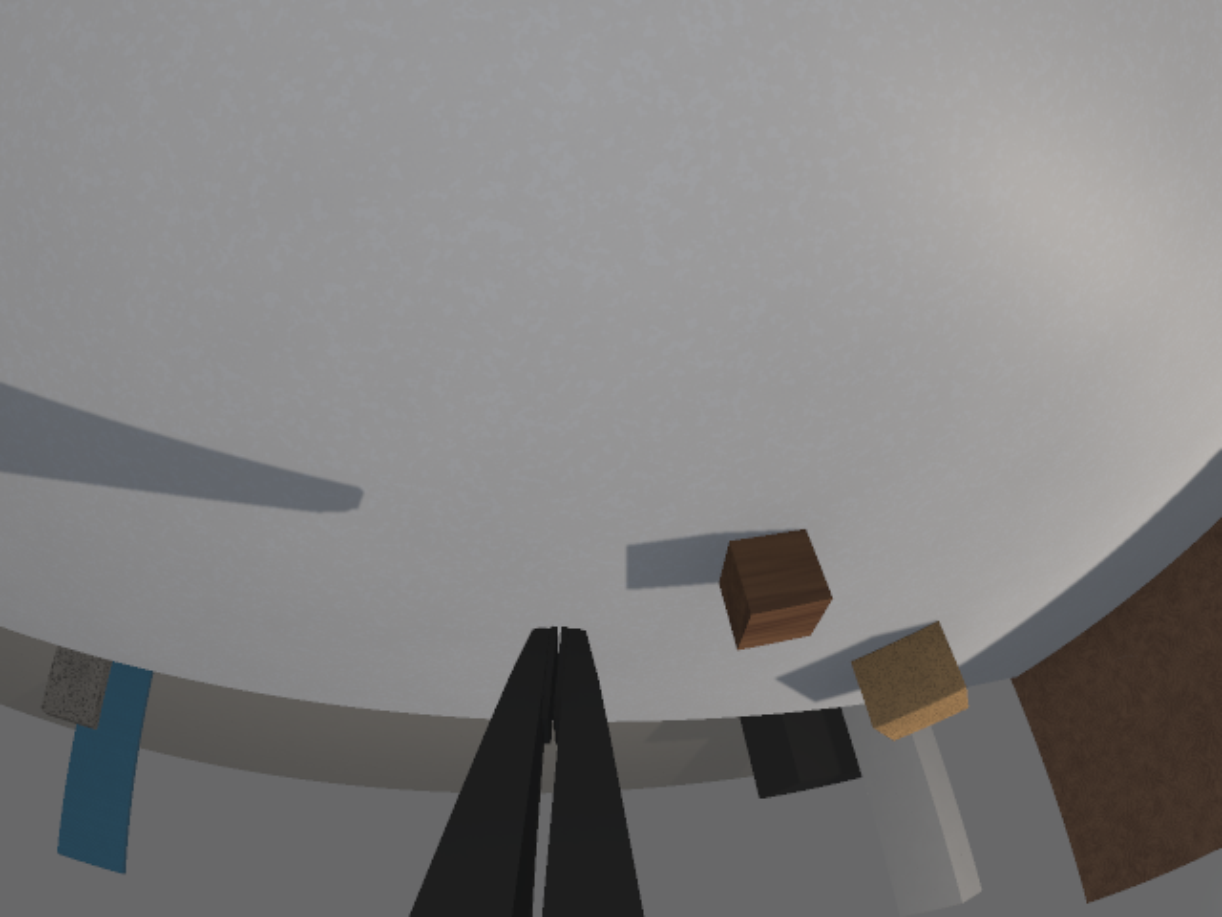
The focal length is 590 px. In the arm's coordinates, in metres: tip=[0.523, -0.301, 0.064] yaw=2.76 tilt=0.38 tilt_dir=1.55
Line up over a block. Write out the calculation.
Block: at (774, 589)
Where the gripper would land: (547, 504)
Offset right in the picture ~ 0.065 m
Offset up in the picture ~ -0.028 m
Picture right, in the arm's axes = (cos(yaw), sin(yaw)) = (cos(2.76), sin(2.76)) = (-0.928, 0.372)
Picture up, in the arm's axes = (-sin(yaw), cos(yaw)) = (-0.372, -0.928)
Move = offset right * picture right + offset up * picture up = 0.065 * (-0.928, 0.372) + (-0.028) * (-0.372, -0.928) = (-0.050, 0.050) m
New position = tip + move = (0.523, -0.301) + (-0.050, 0.050) = (0.473, -0.251) m
Length of the move = sqrt((-0.050)**2 + 0.050**2) = 0.071 m
Lined up before moving (within 0.02 m)? 0.071 >= 0.02, so no
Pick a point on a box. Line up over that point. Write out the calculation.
Box: at (911, 682)
Where the gripper would land: (547, 504)
Offset right in the picture ~ 0.182 m
Offset up in the picture ~ -0.160 m
Picture right, in the arm's axes = (cos(yaw), sin(yaw)) = (cos(2.76), sin(2.76)) = (-0.928, 0.372)
Picture up, in the arm's axes = (-sin(yaw), cos(yaw)) = (-0.372, -0.928)
Move = offset right * picture right + offset up * picture up = 0.182 * (-0.928, 0.372) + (-0.160) * (-0.372, -0.928) = (-0.109, 0.216) m
New position = tip + move = (0.523, -0.301) + (-0.109, 0.216) = (0.414, -0.085) m
Length of the move = sqrt((-0.109)**2 + 0.216**2) = 0.242 m
Lined up before moving (within 0.02 m)? 0.242 >= 0.02, so no
